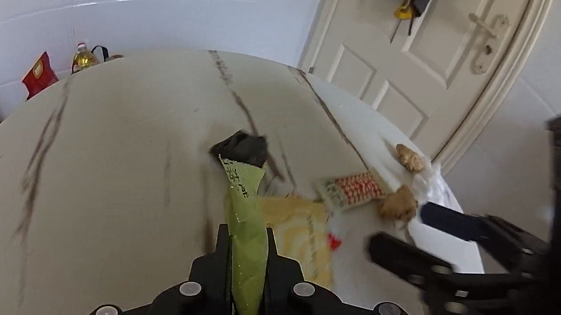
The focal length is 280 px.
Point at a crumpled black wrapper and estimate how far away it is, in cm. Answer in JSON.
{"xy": [242, 149], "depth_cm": 27.2}
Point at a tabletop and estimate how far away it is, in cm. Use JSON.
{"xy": [99, 174], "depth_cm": 24.1}
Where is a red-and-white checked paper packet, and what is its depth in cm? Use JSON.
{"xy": [352, 188], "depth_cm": 28.3}
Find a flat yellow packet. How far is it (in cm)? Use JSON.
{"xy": [299, 232], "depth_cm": 22.8}
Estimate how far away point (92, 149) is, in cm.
26.0
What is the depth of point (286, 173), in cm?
28.4
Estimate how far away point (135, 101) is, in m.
0.322
